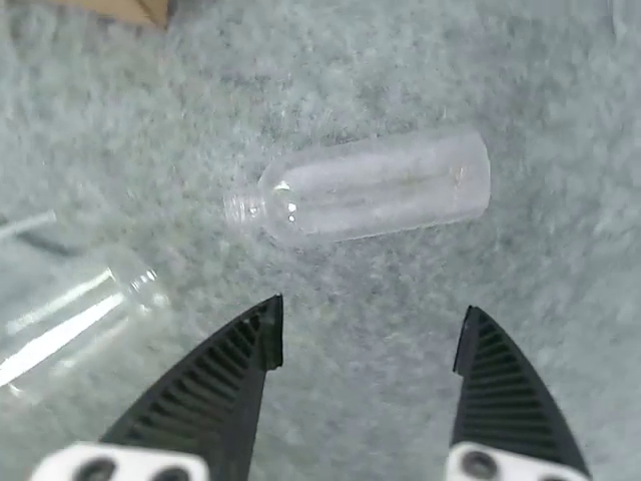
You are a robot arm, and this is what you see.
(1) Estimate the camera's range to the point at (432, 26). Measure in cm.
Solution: Approximately 22.5 centimetres.
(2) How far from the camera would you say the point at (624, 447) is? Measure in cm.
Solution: Approximately 26.3 centimetres.
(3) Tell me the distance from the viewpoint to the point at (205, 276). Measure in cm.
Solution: Approximately 22.1 centimetres.
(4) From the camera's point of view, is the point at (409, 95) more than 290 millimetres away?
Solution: No.
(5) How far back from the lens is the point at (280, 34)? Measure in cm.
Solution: Approximately 21.6 centimetres.
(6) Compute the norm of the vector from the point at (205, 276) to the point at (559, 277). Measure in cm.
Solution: Approximately 18.7 centimetres.
